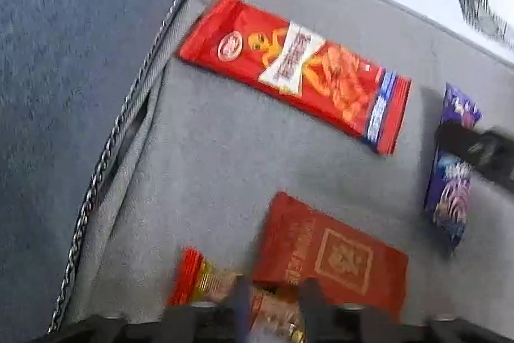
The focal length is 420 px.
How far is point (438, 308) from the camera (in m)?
0.215
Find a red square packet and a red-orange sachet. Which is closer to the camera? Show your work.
Red square packet: pixel (356, 267), depth ≈ 20.3 cm
Red-orange sachet: pixel (243, 42), depth ≈ 24.8 cm
Comparison: 20.3 < 24.8
Answer: red square packet
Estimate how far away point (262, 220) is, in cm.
20.9
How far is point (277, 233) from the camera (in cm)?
20.2
